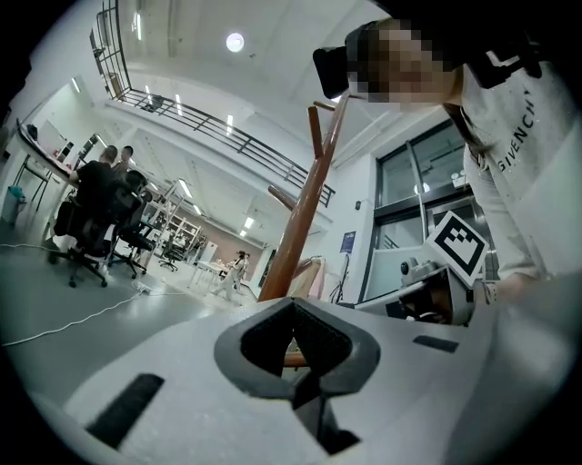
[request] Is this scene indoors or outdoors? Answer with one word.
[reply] Indoors
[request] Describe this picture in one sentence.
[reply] A wide-angle view past a gripper shows a brown wooden stand with pegs, a person in a light Givenchy top on the right, and people sitting on office chairs in a big, bright room with a railed upper level.
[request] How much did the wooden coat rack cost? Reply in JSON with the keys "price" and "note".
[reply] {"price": null, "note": "The photo doesn't show what the coat rack cost."}
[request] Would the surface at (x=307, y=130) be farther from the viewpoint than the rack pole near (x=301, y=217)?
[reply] Yep.
